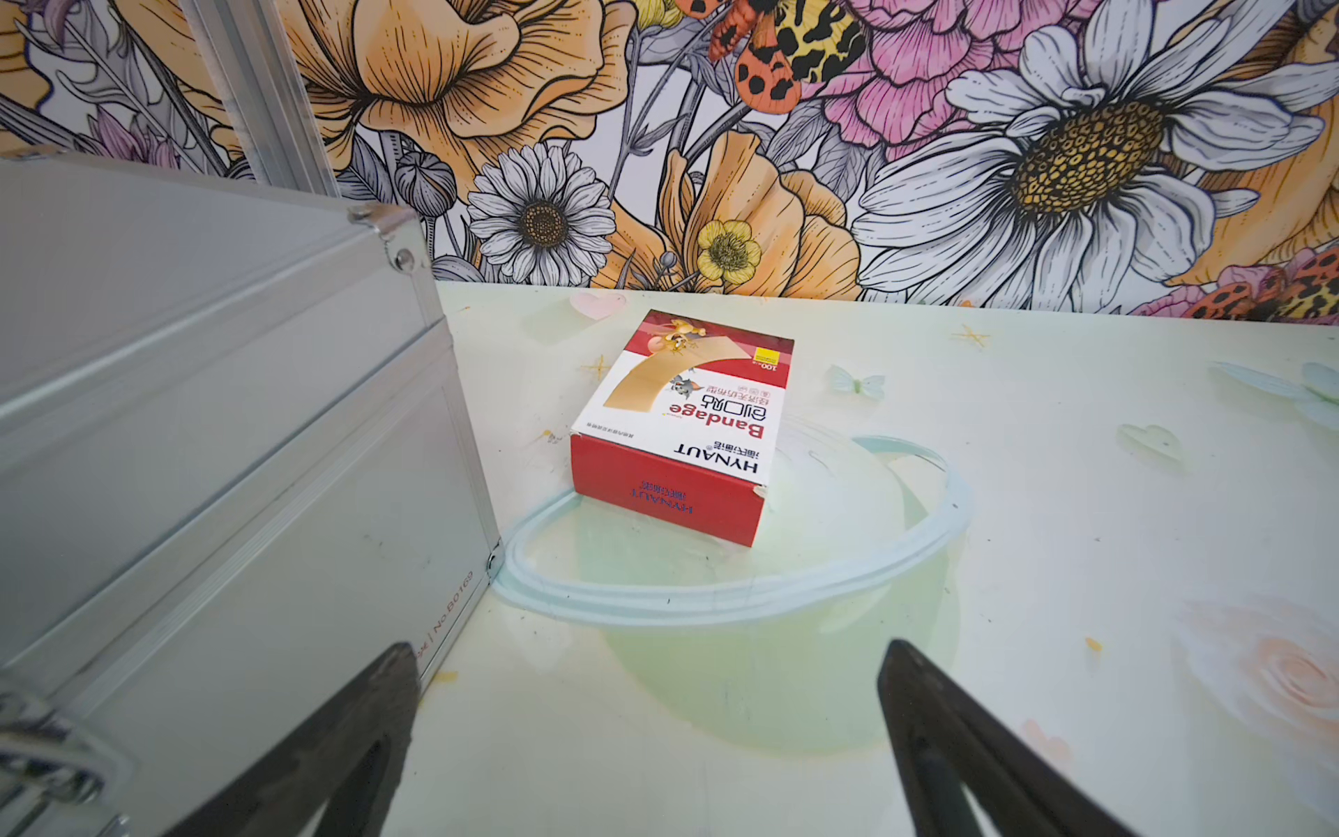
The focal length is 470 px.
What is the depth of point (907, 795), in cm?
8.8
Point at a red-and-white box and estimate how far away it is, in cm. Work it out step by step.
Position in the image: (676, 425)
Edge pixels: (588, 403), (775, 443)
Span in the image = √((775 − 588)² + (443 − 403)²) = 191 px
Real span ≈ 10.0 cm
Depth = focal length × real span / span in the image = 470 × 10.0 / 191 = 24.6 cm
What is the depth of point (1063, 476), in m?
0.29
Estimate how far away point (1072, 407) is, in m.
0.34
